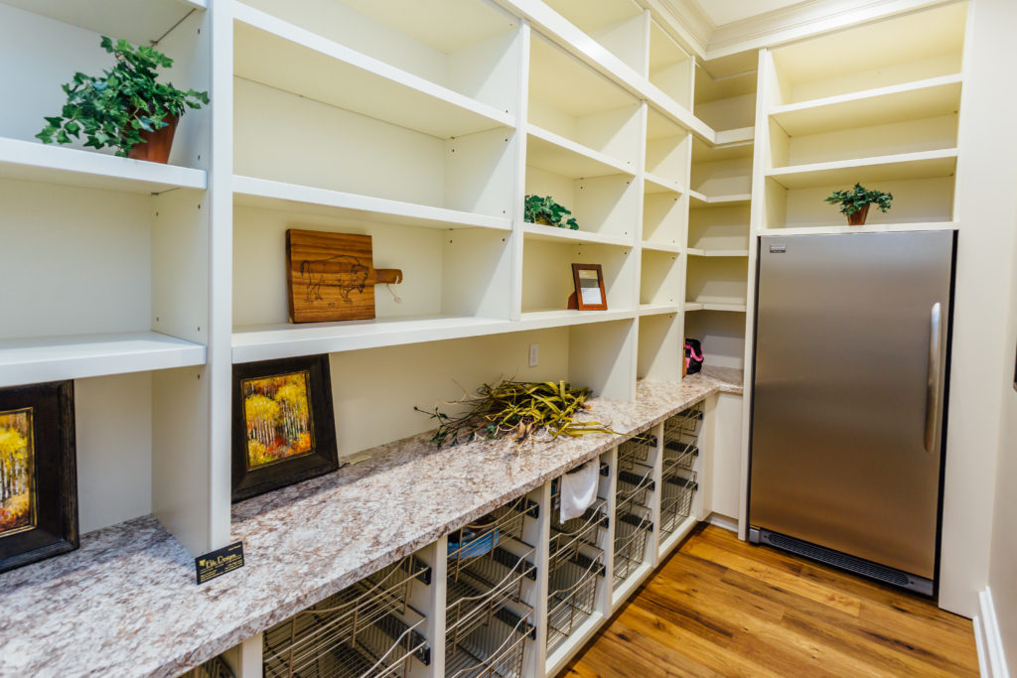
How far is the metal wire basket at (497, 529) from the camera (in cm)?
155.2
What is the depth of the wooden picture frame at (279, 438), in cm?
138.5
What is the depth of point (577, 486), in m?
1.80
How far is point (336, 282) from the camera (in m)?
1.54
